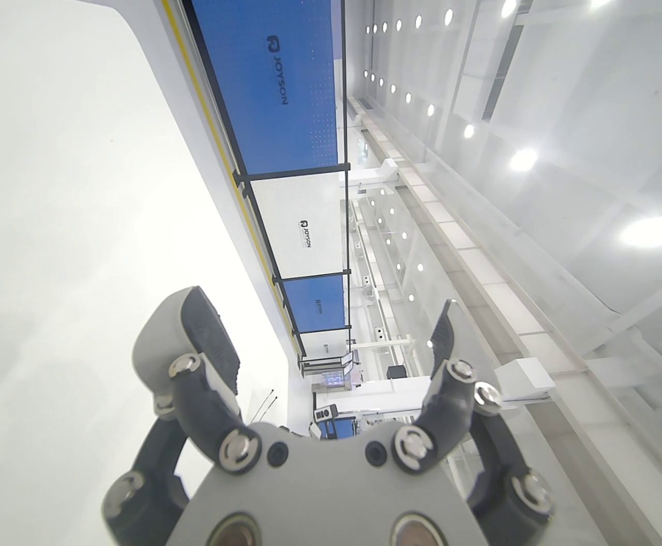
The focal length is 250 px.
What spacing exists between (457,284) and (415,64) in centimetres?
459.4

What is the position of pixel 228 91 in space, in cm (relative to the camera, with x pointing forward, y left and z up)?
(181.2, 78.5, 155.1)

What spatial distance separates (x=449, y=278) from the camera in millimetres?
4758

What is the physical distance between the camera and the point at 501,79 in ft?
10.412

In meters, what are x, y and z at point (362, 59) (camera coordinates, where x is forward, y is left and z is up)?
(6.194, -0.935, 6.191)

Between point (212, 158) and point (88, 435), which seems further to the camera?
point (212, 158)

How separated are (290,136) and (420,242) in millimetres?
4309

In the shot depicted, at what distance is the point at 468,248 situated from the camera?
4159mm

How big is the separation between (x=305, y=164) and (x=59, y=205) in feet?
7.255

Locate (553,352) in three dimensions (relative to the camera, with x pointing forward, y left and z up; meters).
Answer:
(3.072, -3.026, -0.854)

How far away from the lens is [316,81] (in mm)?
1780

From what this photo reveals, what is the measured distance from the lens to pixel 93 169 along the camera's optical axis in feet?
0.725

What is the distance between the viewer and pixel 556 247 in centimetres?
282.3

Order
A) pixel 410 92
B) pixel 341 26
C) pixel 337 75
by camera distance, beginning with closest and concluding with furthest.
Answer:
pixel 341 26, pixel 337 75, pixel 410 92

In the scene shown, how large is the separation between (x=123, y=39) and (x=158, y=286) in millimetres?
301

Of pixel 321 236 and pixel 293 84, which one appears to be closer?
pixel 293 84

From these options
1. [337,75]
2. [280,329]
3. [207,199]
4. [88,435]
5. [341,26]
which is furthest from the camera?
[280,329]

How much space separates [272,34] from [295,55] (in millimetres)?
180

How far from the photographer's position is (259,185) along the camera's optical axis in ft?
6.934

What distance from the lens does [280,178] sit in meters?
2.068

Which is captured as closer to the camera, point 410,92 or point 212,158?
point 212,158

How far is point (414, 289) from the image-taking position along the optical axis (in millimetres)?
5835

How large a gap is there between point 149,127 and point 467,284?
198.44 inches
